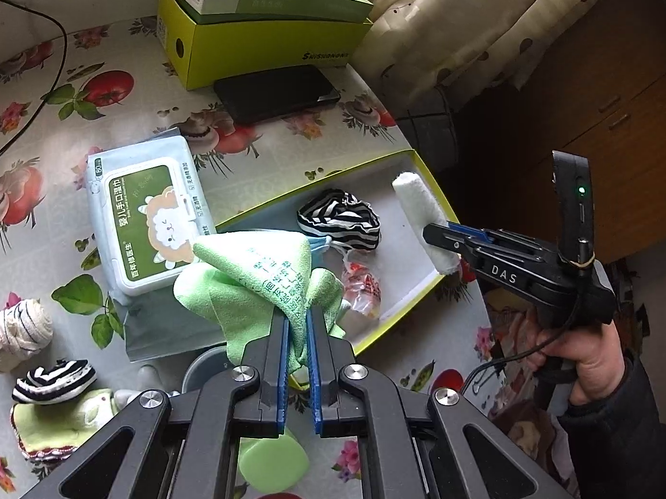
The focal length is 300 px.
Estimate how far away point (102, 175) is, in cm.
18.7
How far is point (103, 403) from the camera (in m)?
0.162
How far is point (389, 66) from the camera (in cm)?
42.9
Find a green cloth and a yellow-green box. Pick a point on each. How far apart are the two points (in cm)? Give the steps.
Green cloth: at (246, 274), depth ~ 11.9 cm
Yellow-green box: at (204, 53), depth ~ 26.5 cm
Difference in the image plane ~ 23.1 cm
Depth difference = 26.5 - 11.9 = 14.6 cm
Total distance = sqrt(difference in the image plane**2 + depth difference**2) = sqrt(23.1**2 + 14.6**2) = 27.3 cm
